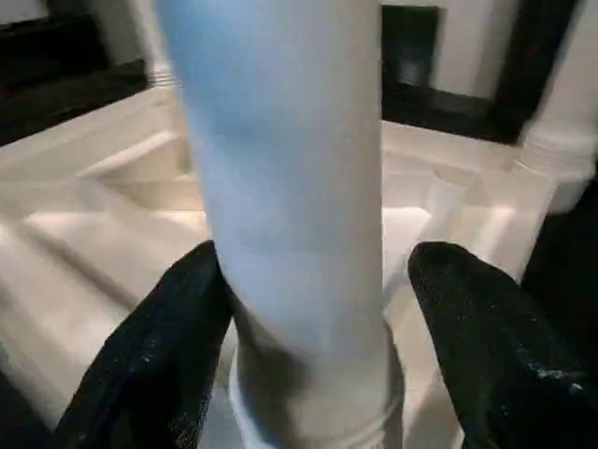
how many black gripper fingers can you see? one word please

two

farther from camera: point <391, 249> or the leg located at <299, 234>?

point <391, 249>

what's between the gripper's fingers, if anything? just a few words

a white cylindrical post

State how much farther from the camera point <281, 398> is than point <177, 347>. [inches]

1.0 inches

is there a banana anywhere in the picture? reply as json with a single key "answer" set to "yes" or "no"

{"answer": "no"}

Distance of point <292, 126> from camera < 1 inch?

no

